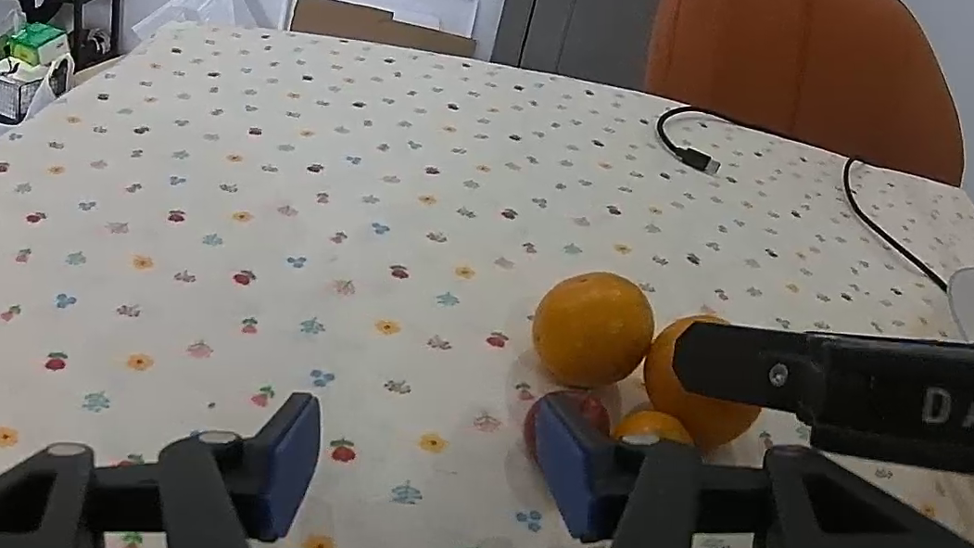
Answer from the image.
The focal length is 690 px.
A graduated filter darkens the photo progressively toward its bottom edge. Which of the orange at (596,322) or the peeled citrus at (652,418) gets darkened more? the peeled citrus
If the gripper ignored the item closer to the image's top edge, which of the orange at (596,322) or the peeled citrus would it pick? the peeled citrus
